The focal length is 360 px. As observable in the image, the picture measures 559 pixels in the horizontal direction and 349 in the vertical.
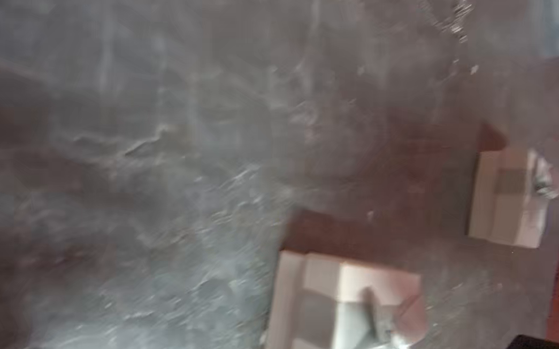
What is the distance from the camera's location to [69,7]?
0.105 meters

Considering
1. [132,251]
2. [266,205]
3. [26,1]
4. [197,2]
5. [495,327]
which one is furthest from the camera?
[495,327]

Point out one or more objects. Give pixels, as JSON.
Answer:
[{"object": "necklace", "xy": [459, 7]}]

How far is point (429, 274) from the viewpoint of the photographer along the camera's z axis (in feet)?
1.024

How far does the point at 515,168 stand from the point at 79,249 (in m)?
0.356

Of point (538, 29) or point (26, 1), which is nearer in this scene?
point (26, 1)

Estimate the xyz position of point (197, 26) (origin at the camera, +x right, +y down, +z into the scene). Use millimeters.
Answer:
(-32, -52, 141)

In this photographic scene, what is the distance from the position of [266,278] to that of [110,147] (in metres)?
0.095

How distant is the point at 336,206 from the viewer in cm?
21.3

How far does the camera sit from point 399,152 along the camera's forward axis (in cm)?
26.6

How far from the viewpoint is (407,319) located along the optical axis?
0.620 feet

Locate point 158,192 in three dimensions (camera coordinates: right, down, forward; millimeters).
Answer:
(-45, 6, 128)

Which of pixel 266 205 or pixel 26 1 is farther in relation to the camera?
pixel 266 205

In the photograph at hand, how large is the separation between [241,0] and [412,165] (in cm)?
17.3

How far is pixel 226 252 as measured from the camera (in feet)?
0.504

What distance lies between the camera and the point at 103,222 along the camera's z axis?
111mm

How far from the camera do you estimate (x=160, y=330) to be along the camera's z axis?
128 millimetres

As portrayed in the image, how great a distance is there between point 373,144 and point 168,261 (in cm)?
15.2
